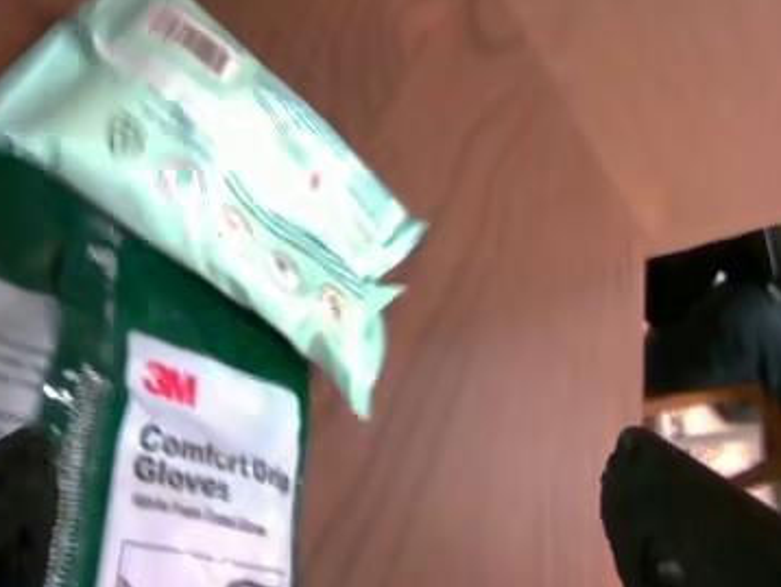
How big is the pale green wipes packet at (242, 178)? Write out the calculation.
Actual size ≈ 13.6 cm
Edges: (47, 33), (398, 294)
Apparent size = √((398 − 47)² + (294 − 33)²) = 437 px
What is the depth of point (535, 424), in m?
0.33
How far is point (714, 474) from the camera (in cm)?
7.7
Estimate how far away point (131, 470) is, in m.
0.16
